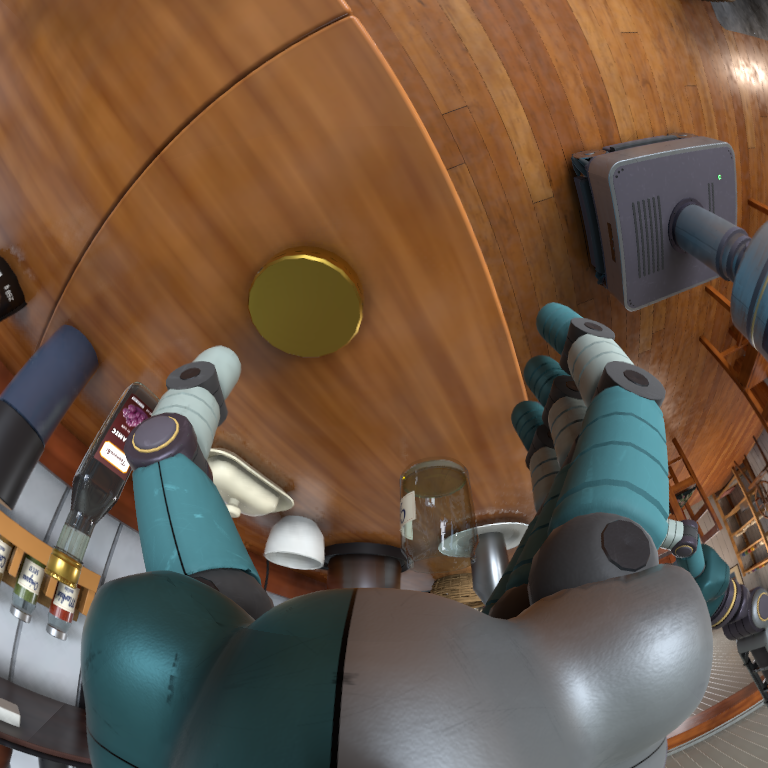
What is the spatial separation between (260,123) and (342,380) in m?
0.202

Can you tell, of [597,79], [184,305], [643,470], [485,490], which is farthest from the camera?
[597,79]

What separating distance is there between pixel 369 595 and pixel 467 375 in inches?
9.31

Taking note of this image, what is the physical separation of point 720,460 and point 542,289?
374.7 centimetres

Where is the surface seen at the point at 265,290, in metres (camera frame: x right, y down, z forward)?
(-0.076, -0.060, 0.195)

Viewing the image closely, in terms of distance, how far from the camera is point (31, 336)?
0.738 ft

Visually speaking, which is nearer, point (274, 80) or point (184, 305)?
point (274, 80)

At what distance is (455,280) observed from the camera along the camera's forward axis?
0.687ft

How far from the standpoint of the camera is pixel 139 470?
101mm

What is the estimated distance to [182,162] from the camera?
0.146m

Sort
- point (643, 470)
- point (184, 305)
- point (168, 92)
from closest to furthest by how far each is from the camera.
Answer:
point (643, 470) → point (168, 92) → point (184, 305)

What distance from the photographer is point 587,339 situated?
0.440ft

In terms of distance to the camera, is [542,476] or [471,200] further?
[471,200]

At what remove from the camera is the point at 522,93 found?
67.9cm

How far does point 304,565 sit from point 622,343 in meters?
1.653

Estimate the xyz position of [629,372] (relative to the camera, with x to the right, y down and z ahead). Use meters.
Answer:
(0.095, -0.004, 0.102)

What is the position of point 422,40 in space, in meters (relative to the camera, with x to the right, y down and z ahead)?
(0.114, -1.020, 0.584)

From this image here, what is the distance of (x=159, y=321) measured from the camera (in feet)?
0.745

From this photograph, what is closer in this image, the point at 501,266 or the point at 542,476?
the point at 542,476

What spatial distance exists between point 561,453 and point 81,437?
601 millimetres

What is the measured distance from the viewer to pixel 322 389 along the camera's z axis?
278mm

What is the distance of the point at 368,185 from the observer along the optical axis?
0.167m

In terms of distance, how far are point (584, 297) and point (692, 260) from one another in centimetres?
51.2
